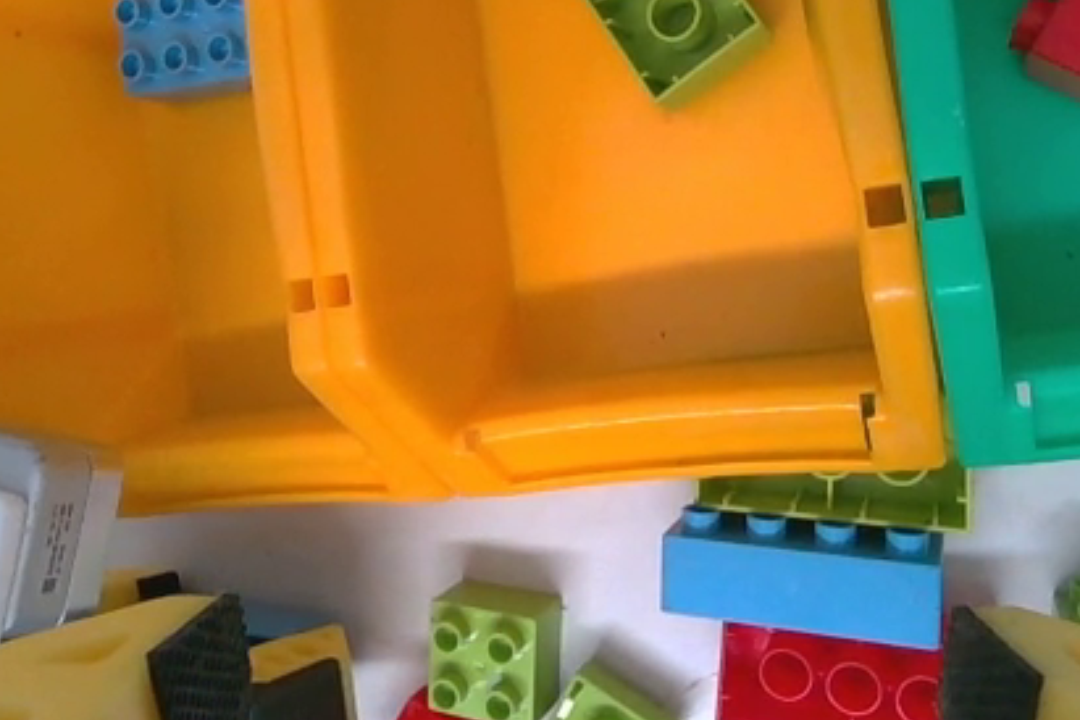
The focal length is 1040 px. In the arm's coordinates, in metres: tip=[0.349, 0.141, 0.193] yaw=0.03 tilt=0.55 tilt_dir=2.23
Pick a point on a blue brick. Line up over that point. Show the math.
Blue brick: at (844, 582)
Where the gripper would land: (807, 421)
Error right in the picture ≈ 0.007 m
Error up in the picture ≈ -0.038 m
Picture right, in the arm's axes = (cos(yaw), sin(yaw)) = (cos(0.03), sin(0.03)) = (1.000, 0.030)
Picture up, in the arm's axes = (-sin(yaw), cos(yaw)) = (-0.030, 1.000)
Move = error right · picture right + error up · picture up = 0.007 · (1.000, 0.030) + (-0.038) · (-0.030, 1.000) = (0.008, -0.038) m
Goal = tip + move = (0.349, 0.141) + (0.008, -0.038) = (0.357, 0.103) m
Distance to move = √(0.008² + (-0.038)²) = 0.039 m
Lined up to begin with (within 0.02 m)? 0.039 ≥ 0.02, so no
